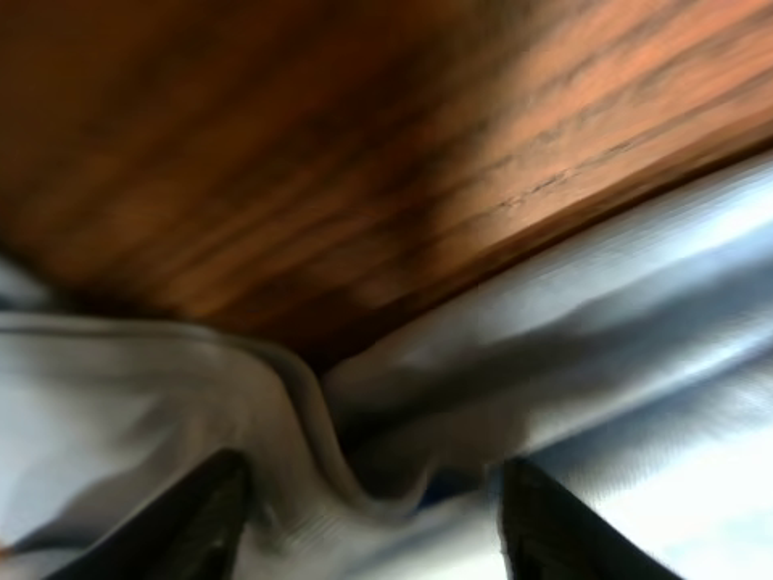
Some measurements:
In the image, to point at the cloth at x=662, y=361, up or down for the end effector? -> up
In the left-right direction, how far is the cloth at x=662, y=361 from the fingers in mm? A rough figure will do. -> 45 millimetres to the right
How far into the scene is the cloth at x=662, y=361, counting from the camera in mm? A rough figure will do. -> about 81 millimetres
